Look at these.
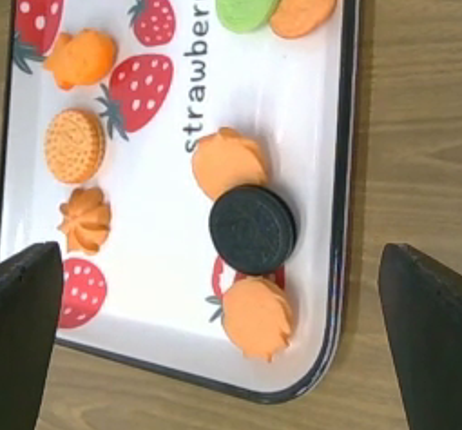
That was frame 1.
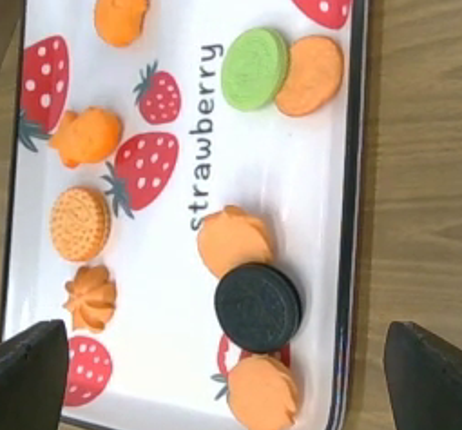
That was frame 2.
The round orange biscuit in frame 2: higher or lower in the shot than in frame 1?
lower
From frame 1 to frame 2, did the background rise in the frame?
no
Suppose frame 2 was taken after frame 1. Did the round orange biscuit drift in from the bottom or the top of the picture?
the top
